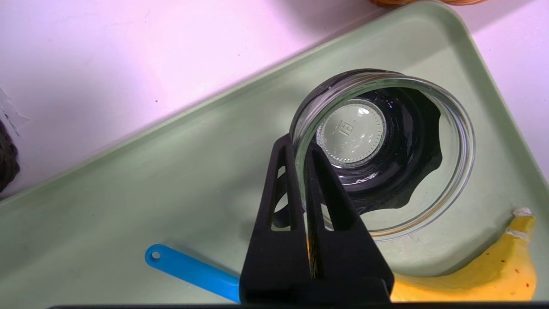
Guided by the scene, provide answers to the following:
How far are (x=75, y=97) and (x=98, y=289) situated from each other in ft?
0.422

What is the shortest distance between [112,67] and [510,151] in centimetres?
30.3

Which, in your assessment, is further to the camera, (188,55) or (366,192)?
(188,55)

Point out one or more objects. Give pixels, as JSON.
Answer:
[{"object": "glass cup", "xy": [379, 149]}]

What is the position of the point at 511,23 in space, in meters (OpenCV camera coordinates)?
(0.195, -0.109, 0.225)

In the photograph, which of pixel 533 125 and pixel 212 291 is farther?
pixel 533 125

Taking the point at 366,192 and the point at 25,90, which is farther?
the point at 25,90

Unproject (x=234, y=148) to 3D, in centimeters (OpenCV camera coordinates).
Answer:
(-2.8, -0.6, 19.4)

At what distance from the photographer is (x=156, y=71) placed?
19.2 centimetres

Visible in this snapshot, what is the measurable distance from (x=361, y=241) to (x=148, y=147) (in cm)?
16.4

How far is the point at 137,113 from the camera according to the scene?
189mm

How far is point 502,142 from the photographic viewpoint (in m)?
0.215

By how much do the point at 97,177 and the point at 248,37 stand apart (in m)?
0.143

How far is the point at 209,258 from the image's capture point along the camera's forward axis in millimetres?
188

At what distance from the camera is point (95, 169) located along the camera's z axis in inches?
7.23

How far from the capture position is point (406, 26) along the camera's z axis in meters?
0.212

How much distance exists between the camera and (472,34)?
22.1cm

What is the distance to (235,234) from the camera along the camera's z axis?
191 mm
